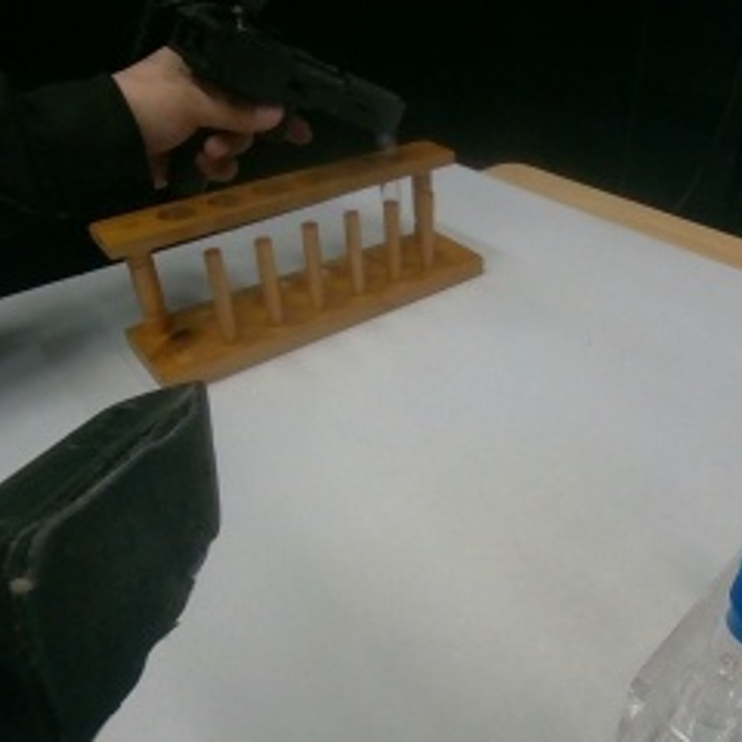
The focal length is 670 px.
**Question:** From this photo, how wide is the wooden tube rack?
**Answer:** The wooden tube rack: about 10.3 cm.

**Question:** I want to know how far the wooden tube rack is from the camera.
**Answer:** It's about 40.5 cm away.

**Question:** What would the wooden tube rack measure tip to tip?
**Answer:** Somewhere around 20.2 cm.

